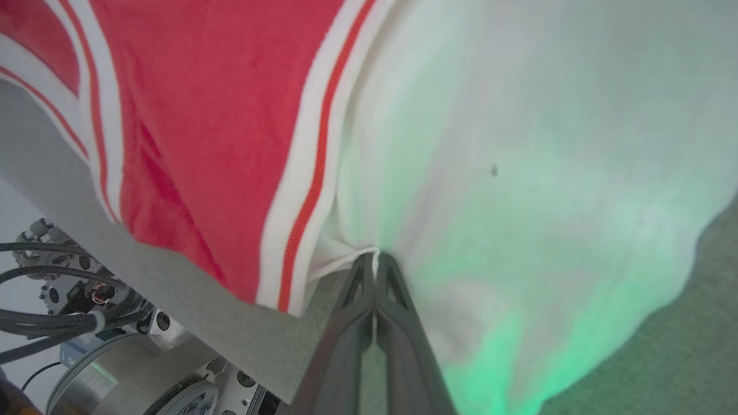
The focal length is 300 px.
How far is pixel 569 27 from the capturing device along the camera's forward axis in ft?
0.23

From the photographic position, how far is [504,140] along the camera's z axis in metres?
0.08

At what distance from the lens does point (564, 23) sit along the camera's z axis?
0.227 ft

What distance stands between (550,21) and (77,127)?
16.1 cm

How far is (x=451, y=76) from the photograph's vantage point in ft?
0.26

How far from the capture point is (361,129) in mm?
88

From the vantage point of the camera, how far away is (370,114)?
87mm

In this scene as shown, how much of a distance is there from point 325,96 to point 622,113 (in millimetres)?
75

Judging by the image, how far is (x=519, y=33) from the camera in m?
0.07

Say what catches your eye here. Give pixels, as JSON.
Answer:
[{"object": "garment", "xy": [212, 112]}]

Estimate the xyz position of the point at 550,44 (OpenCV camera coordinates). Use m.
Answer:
(0.044, -0.039, 0.072)

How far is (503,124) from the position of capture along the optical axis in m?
0.08

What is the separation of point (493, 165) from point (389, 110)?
0.03 m

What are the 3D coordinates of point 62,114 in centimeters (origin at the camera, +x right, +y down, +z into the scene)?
(-11.9, -3.6, 11.2)

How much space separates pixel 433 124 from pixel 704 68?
6.0cm
